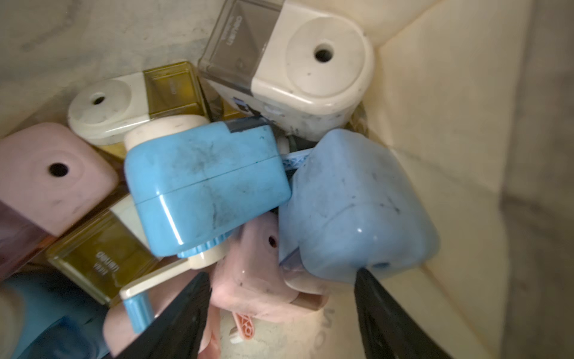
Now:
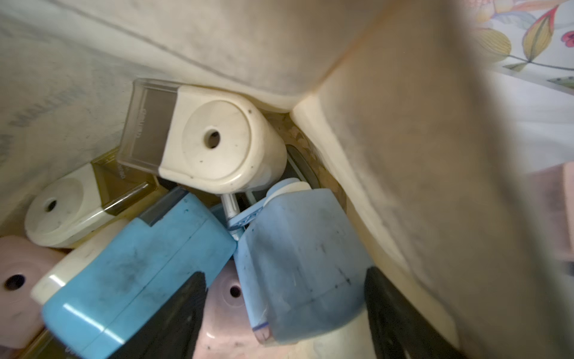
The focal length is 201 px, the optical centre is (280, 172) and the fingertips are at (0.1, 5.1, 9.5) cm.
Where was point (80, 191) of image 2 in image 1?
[128, 95]
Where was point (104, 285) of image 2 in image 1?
[180, 156]
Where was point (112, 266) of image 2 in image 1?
[191, 144]
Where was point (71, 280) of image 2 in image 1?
[158, 138]
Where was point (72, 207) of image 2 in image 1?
[119, 107]
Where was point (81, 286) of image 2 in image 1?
[163, 147]
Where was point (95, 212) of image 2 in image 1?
[141, 119]
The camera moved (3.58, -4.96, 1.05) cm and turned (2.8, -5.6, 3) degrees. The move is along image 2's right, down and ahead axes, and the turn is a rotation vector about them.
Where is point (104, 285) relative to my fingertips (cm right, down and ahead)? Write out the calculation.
Match in image 1: (180, 156)
Lens distortion: small
Corrected for the turn = (180, 156) rotated by (-2.8, 5.6, -3) degrees = (203, 171)
Parallax in y = 171 − 285 = -114 px
Pixels from centre = 171 − 172 = -1 px
Depth = (focal length × move down − pixels from centre × move ahead) / parallax = (201 × (-4.96) − (-1) × 1.05) / (-114) = (-996.96 − (-1.05)) / (-114) = -995.91 / (-114) = 8.7 cm
Right of the camera ≈ -7.7 cm
Down from the camera ≈ 4.6 cm
From the fingertips = (right, down, depth) − fingertips = (-7.7, 4.6, 8.7) − (0.1, 5.1, 9.5) = (-7.8, -0.5, -0.8) cm
Would the fingertips close on that exact spot? no
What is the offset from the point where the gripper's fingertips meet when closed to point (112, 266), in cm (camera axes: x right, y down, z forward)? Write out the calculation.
Match in image 1: (191, 144)
Lens distortion: small, but non-square pixels can throw off triangulation
Depth ≈ 9.9 cm
Right of the camera ≈ -8.3 cm
Down from the camera ≈ 4.3 cm
From the fingertips = (right, down, depth) − fingertips = (-8.3, 4.3, 9.9) − (0.1, 5.1, 9.5) = (-8.4, -0.8, 0.4) cm
Would the fingertips close on that exact spot? no
